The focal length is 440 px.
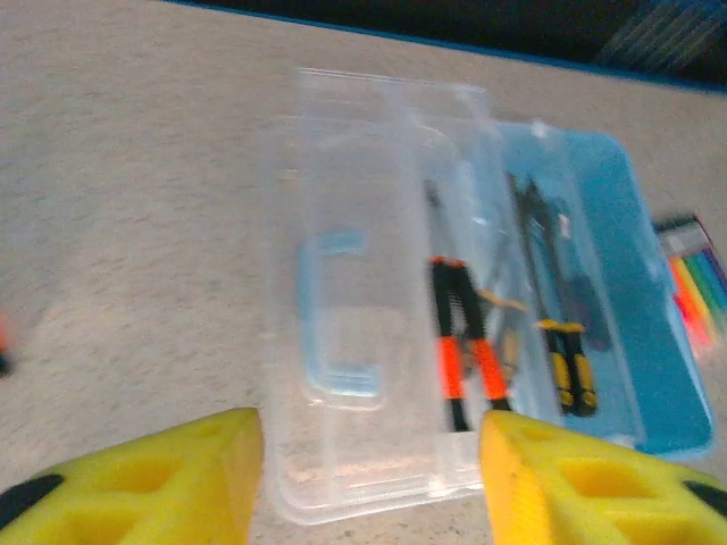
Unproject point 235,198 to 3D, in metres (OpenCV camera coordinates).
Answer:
(-0.103, -0.059, 0.355)

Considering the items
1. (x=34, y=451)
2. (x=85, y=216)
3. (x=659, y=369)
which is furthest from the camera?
(x=659, y=369)

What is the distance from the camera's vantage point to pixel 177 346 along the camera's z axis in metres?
0.309

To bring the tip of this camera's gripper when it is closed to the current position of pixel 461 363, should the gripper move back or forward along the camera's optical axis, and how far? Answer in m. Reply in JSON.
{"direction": "forward", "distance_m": 0.141}

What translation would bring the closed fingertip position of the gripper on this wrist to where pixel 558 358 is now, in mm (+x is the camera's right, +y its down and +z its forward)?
(125, 22, 192)

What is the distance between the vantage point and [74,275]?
1.002 feet

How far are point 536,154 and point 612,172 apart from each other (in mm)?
94

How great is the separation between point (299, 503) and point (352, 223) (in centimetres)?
21.5

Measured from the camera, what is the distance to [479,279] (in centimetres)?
29.8

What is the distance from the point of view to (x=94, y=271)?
0.310 metres

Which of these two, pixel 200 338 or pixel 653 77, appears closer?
pixel 200 338

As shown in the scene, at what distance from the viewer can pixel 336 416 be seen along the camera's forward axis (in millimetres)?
322

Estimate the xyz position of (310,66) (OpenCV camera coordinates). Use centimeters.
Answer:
(-5.0, -19.4, 41.6)

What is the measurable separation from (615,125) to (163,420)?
54.2 centimetres

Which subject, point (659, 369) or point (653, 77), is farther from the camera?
point (653, 77)

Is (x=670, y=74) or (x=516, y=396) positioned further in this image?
(x=670, y=74)

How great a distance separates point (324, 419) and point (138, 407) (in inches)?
4.95

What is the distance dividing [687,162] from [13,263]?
2.202 ft

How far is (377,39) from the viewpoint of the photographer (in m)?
0.448

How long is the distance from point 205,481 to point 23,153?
363mm

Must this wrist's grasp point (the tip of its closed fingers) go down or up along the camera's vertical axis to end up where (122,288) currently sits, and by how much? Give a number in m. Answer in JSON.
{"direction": "up", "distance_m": 0.022}

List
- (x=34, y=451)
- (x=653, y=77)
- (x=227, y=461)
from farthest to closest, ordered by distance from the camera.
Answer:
1. (x=653, y=77)
2. (x=34, y=451)
3. (x=227, y=461)

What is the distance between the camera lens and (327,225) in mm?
367

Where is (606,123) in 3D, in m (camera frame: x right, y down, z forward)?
(0.277, -0.170, 0.500)

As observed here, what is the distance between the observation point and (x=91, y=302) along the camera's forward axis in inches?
11.93

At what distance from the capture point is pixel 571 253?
398 mm

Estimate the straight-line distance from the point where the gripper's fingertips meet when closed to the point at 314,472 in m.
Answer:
0.241
